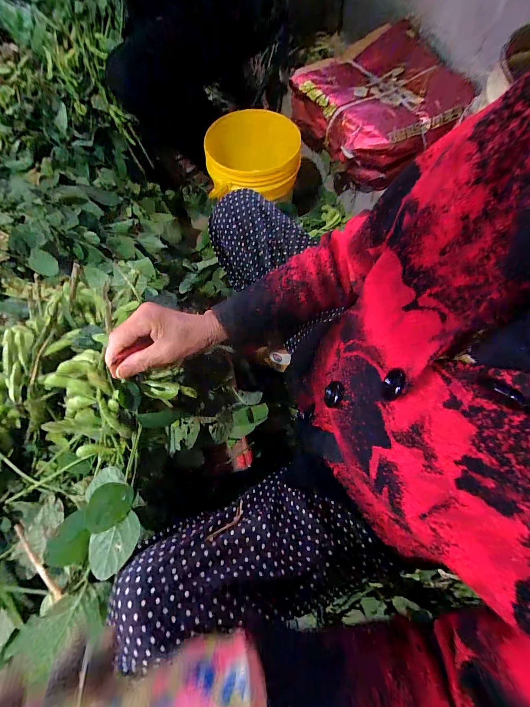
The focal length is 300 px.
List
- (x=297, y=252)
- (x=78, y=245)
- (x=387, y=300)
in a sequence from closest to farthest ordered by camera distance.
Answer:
(x=387, y=300) → (x=297, y=252) → (x=78, y=245)

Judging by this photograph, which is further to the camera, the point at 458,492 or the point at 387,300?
the point at 387,300

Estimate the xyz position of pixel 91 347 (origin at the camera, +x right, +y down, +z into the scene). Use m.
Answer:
(-0.212, -0.007, 0.362)

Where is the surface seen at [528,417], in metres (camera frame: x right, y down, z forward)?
(0.143, 0.035, 0.160)

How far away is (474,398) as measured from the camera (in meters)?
0.19

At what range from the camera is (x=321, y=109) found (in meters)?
0.74

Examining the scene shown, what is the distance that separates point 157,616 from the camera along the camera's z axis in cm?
24.9

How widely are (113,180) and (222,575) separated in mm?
836

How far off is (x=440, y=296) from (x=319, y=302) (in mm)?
180

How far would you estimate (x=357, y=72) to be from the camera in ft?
2.47

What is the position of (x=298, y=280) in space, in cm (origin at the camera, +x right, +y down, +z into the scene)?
(4.1, -8.8, 36.0)

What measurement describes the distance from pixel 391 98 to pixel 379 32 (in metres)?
0.24

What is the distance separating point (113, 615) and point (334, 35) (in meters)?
1.39

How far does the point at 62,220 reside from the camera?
561 millimetres

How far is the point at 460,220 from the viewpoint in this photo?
20.1 cm

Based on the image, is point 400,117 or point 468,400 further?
point 400,117

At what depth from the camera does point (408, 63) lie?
2.516 ft

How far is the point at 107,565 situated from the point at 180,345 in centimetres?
22.6

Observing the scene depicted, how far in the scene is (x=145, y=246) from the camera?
0.70 meters

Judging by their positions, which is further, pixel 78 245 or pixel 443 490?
pixel 78 245

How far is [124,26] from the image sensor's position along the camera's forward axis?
2.203 feet

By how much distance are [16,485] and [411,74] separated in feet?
3.86

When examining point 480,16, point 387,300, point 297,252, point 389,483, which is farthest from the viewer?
point 480,16
